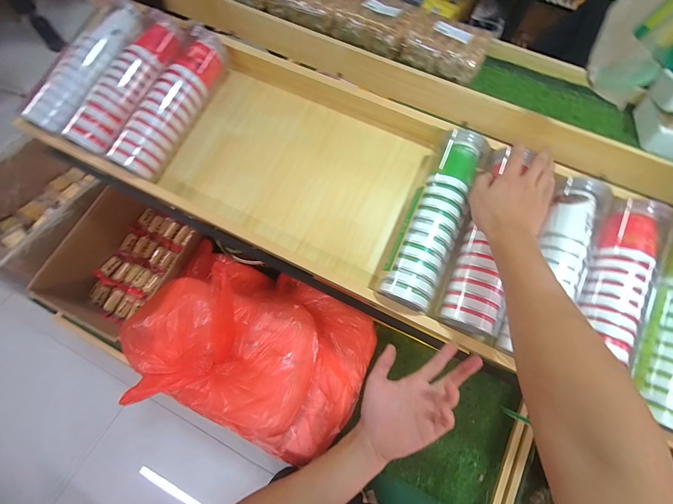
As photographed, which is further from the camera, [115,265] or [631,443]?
[115,265]

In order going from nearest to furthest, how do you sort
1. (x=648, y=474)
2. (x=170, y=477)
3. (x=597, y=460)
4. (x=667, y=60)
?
(x=648, y=474) < (x=597, y=460) < (x=667, y=60) < (x=170, y=477)

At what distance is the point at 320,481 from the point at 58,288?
0.82m

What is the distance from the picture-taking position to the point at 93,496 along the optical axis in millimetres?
1248

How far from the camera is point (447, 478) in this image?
758mm

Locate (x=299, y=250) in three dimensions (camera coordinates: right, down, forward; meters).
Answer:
(-0.064, -0.003, 0.555)

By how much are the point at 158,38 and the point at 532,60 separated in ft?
2.65

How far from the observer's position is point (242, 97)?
0.63 m

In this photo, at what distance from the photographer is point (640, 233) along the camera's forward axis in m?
0.47

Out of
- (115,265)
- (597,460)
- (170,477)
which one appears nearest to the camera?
(597,460)

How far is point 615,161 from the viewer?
574 mm

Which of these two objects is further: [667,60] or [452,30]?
[452,30]

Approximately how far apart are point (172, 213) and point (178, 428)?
1042 mm

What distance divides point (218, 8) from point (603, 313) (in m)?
0.91

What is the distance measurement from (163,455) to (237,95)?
1.52 metres

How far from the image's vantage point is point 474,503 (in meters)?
0.73

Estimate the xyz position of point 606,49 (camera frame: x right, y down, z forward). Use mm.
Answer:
(354, -266, 424)

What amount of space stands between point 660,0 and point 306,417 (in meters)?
0.81

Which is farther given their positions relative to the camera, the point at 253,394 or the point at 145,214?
the point at 145,214

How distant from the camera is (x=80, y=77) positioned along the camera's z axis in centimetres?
58.8

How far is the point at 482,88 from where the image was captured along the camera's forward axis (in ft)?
2.39

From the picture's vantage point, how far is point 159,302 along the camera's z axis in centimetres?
69.1

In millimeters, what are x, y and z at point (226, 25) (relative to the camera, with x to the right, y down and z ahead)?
(-248, -514, 733)
